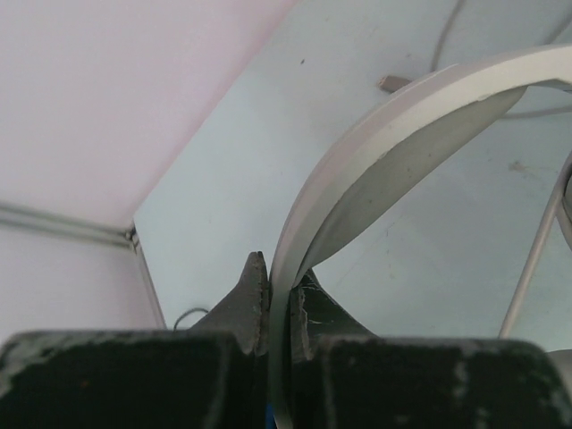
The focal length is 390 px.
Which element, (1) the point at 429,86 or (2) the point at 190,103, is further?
(2) the point at 190,103

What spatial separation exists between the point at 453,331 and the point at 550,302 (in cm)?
8.2

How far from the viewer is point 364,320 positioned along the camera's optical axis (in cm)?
40.9

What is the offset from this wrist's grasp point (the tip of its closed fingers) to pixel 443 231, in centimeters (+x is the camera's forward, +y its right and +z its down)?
(22.9, 15.7, -0.1)

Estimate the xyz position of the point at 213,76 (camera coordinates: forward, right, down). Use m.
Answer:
(0.637, -0.121, -0.229)

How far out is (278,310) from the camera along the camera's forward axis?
0.293ft

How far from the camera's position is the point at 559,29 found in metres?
0.356

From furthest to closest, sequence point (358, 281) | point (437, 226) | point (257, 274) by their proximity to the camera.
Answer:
point (358, 281) → point (437, 226) → point (257, 274)

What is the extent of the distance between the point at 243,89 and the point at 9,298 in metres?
0.472

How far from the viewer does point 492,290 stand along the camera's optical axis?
0.339m

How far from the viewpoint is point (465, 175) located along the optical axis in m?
0.379

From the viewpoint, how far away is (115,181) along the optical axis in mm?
696

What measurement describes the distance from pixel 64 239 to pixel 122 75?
32.5 centimetres

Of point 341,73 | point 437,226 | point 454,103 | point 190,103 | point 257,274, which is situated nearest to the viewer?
point 454,103

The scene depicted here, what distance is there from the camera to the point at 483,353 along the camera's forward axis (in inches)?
1.31

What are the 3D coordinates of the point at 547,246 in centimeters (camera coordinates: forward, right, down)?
(32.2, 22.2, 2.7)

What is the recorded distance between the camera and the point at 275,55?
0.602m

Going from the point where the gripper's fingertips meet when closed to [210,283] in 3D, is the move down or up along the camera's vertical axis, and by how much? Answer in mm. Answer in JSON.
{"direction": "down", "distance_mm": 85}

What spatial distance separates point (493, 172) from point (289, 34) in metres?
0.385

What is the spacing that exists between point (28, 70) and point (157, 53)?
17.2 centimetres

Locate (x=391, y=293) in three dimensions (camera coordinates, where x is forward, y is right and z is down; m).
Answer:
(0.397, 0.109, 0.082)

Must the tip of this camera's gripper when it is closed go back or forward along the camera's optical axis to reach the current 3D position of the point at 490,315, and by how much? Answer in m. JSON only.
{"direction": "forward", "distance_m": 0.187}

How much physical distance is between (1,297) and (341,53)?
0.589 m

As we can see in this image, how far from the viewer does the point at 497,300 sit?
1.102ft

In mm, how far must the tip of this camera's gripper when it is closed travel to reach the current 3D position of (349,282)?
296

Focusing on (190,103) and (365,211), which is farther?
(190,103)

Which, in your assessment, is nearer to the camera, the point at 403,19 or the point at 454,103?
the point at 454,103
